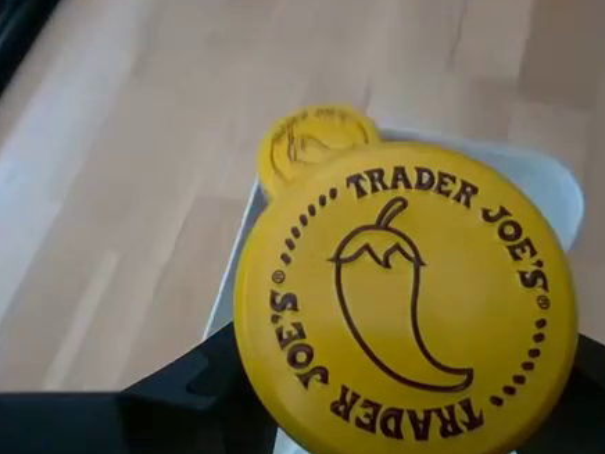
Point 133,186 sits 31.6 cm from the camera.
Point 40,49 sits 38.4 cm from the camera.
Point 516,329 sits 5.8 cm from the camera.
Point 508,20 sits 31.1 cm from the camera.
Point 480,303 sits 5.9 cm from the camera.
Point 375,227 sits 6.4 cm from the camera.
